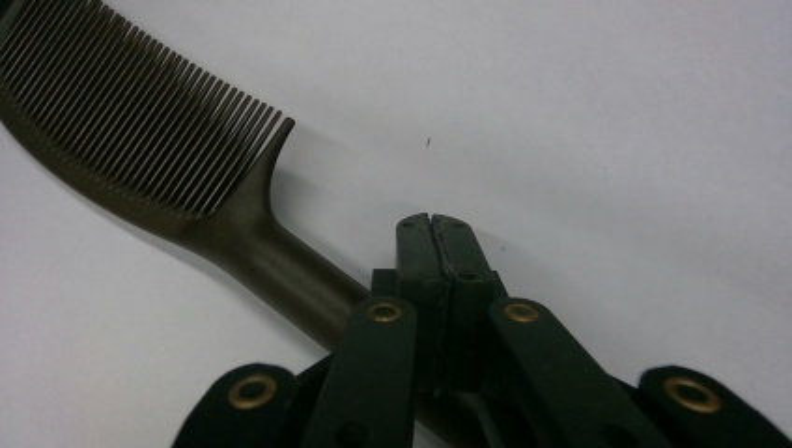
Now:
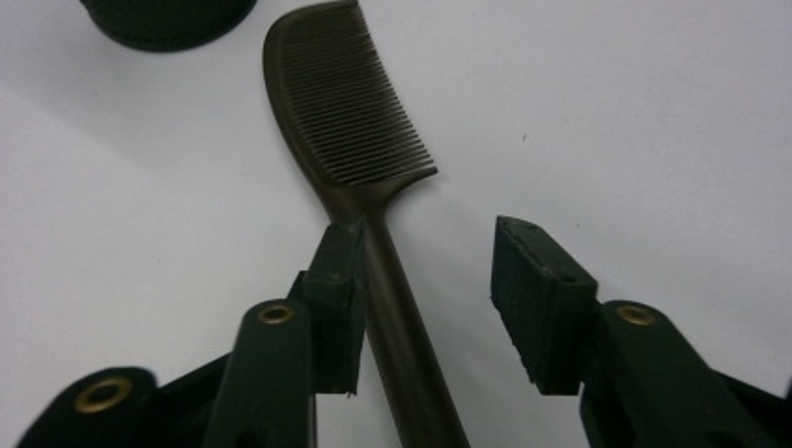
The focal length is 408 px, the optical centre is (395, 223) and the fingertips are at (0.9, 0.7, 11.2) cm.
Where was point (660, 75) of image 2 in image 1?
[582, 51]
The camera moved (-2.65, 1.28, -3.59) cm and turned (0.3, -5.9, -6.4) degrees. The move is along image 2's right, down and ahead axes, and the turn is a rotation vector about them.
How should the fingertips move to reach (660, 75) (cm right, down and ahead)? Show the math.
Same point in image 1: (582, 51)
Lens distortion: small
With the camera's turn undone = (582, 51) rotated by (-0.3, 5.9, 6.4) degrees = (654, 69)
Disparity in x = 654 - 660 = -6 px, too small to triangulate
Depth ~ 18.0 cm
Right of the camera = (x - centre x) * depth / focal length = (660 - 395) * 18.0 / 408 = 11.7 cm
Down from the camera = (y - centre y) * depth / focal length = (75 - 223) * 18.0 / 408 = -6.5 cm
From the fingertips = (right, down, depth) - fingertips = (11.7, -6.5, 18.0) - (0.9, 0.7, 11.2) = (10.8, -7.2, 6.8) cm
Between the fingers? no
